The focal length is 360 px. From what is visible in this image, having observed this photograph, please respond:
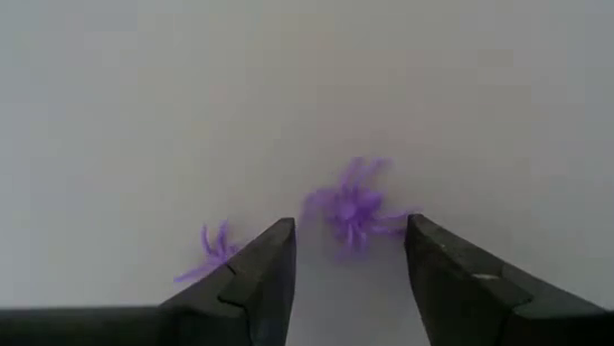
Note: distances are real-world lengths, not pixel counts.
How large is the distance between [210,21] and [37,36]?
72mm

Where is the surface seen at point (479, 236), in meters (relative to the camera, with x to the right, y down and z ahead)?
(0.053, 0.020, 0.110)

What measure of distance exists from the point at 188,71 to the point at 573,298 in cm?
12.8

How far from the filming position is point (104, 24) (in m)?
0.14

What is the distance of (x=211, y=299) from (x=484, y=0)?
122 millimetres

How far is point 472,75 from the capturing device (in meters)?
0.12

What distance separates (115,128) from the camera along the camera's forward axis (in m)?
0.14

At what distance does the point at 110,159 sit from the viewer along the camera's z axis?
0.13 meters

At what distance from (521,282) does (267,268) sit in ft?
0.16

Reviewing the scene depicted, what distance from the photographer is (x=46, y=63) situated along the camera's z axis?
0.468 ft

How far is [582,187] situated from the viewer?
10.7 cm

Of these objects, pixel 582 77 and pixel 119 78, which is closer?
pixel 582 77

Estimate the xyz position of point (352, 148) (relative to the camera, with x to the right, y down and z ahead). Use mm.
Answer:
(15, -8, 120)

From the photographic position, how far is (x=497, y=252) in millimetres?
109

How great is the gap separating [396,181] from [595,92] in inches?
2.60

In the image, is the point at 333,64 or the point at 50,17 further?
the point at 50,17

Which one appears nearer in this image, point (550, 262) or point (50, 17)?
point (550, 262)

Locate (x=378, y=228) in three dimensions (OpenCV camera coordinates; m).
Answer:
(0.023, 0.018, 0.115)

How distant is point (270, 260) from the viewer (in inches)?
2.97

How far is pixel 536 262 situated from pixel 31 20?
0.20m

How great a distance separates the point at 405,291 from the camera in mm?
112
